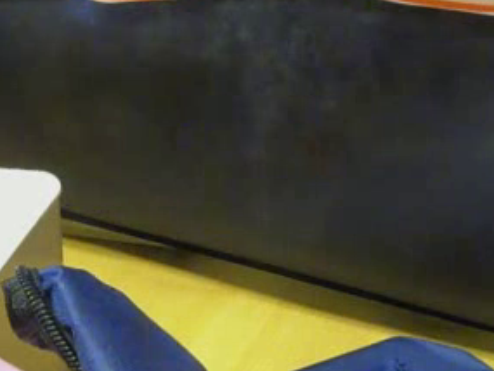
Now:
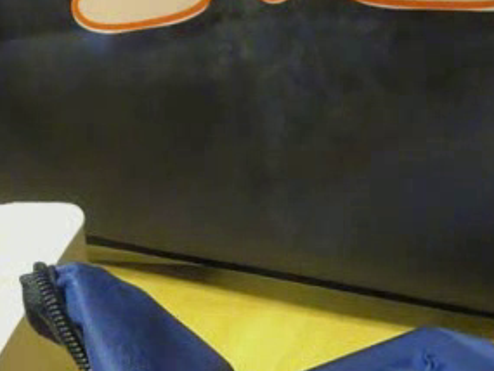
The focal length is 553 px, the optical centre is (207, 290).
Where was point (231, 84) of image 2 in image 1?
[224, 65]
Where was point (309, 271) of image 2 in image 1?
[281, 262]
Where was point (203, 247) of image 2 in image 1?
[176, 228]
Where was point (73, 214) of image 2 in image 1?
[49, 185]
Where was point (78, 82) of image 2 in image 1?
[66, 50]
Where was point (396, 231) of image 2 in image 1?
[374, 228]
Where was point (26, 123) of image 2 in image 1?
[8, 90]
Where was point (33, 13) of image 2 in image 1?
out of view
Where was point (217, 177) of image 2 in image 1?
[198, 160]
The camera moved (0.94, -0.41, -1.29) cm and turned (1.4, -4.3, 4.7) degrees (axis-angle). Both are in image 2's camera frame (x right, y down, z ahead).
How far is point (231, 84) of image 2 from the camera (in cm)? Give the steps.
In image 1: (224, 65)
Lens distortion: too large to triangulate
Estimated depth ≈ 45.0 cm
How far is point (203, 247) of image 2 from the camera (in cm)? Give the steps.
In image 1: (176, 228)
Lens distortion: too large to triangulate
Estimated depth ≈ 61.4 cm
